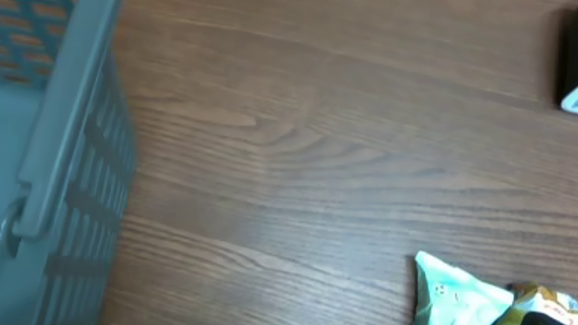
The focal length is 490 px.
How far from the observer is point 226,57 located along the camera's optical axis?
490mm

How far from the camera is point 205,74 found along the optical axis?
1.586 feet

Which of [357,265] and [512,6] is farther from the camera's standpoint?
[512,6]

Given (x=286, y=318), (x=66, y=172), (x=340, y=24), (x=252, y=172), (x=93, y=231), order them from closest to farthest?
(x=66, y=172)
(x=93, y=231)
(x=286, y=318)
(x=252, y=172)
(x=340, y=24)

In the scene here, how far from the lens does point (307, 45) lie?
0.502 metres

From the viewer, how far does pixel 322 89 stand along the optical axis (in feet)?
1.611

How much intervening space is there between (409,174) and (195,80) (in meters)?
0.228

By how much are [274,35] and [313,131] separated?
0.360 feet

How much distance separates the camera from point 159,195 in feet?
1.468

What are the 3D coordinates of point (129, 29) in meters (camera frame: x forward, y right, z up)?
(0.488, -0.164, 0.137)

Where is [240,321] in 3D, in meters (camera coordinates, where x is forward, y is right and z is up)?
(0.426, -0.044, -0.140)

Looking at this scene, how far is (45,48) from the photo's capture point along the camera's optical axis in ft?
1.202

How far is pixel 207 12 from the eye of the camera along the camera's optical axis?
501 mm

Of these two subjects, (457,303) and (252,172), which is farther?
(252,172)

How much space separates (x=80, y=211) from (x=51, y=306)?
5.2 centimetres

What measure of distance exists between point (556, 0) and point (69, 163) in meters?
0.548

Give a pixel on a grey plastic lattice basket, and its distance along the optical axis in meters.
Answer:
(75, 122), 0.173 meters

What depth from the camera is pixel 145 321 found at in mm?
418
